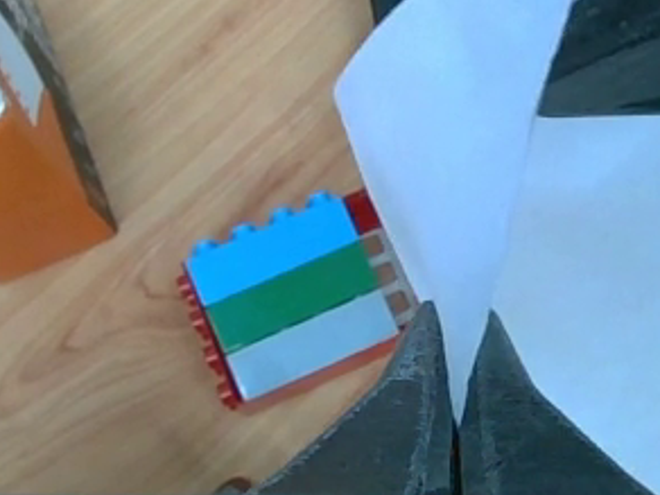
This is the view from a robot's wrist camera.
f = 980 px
Query: Work out how far the spot at <267, 111> is from the camera's viewpoint.
Result: Approximately 46.3 cm
Query: Work out how far the spot at <91, 367> is from the camera's viewpoint.
Result: Approximately 43.5 cm
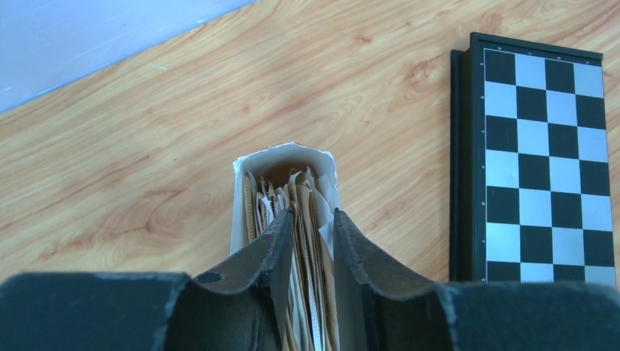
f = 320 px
Query: Work out how far the spot at <440, 59> is from the camera's viewpoint.
Result: Approximately 35.8 cm
Query: Work out how far the spot at <483, 23> is from the camera's viewpoint.
Result: Approximately 37.2 cm
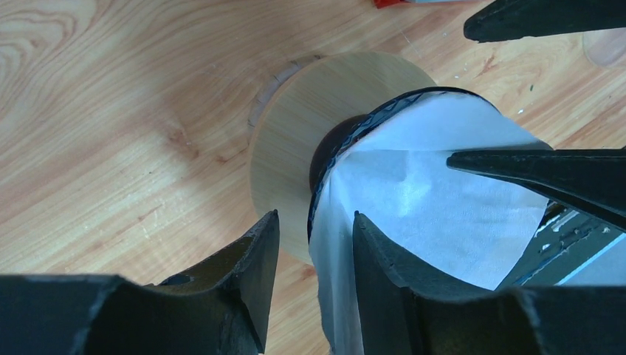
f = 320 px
Query: Work out how far the spot at <491, 249> is from the camera's viewpoint.
Result: Approximately 15.6 cm
Query: Work out how far the spot at <209, 75> is from the camera's viewpoint.
Result: Approximately 22.8 cm
